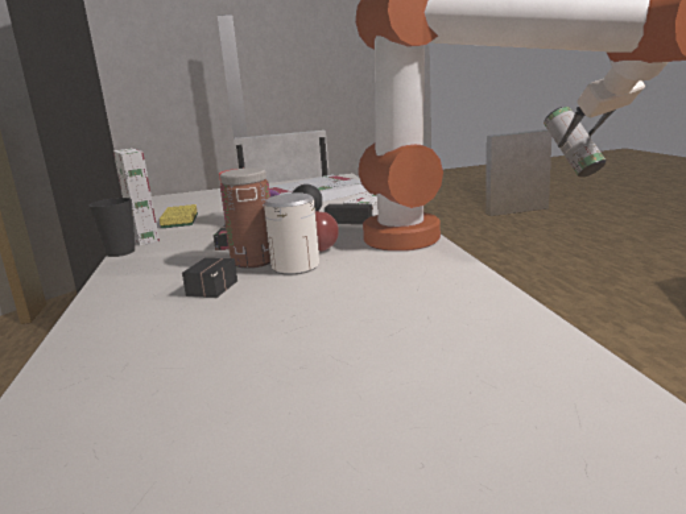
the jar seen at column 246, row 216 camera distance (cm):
77
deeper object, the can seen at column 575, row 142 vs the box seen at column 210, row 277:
can
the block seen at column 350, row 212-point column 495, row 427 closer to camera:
point column 495, row 427
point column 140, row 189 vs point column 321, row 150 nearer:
point column 140, row 189
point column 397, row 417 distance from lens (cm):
43
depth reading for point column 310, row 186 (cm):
106
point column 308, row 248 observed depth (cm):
76
